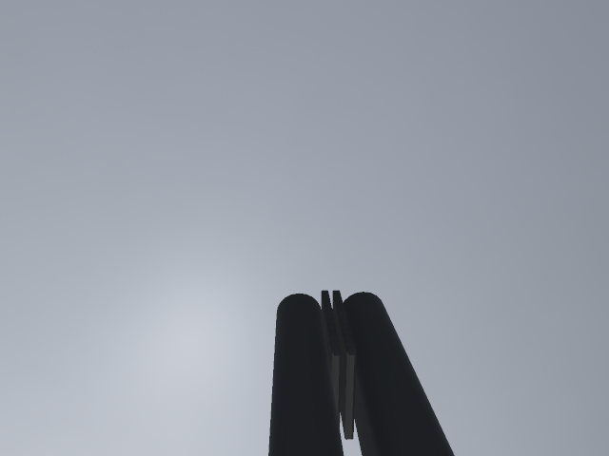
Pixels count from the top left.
1. What would it take, sideways and vertically, for the arm to point at the spot at pixel column 284, row 183? Use a full sentence.
To point right at the spot at pixel column 284, row 183, I need to shift 13mm left and 18mm up.
2. Is the gripper currently to the right of the spot at pixel column 68, row 380, so that it must move left?
Yes
3. Would a 180mm advance of the TCP along its approach vector fall short of the spot at pixel column 284, row 183?
No
4. Please find the distance between the spot at pixel column 404, row 229 and the gripper's fingertips. Reply in plain English.
Distance from the fingertips to the spot at pixel column 404, row 229: 121mm.
5. How far above or below the gripper's pointing line is the spot at pixel column 68, row 380 in the wrist camera image? Use a full sentence.
In gripper coordinates, the vertical delta from the gripper's pointing axis to the spot at pixel column 68, row 380 is 91mm down.
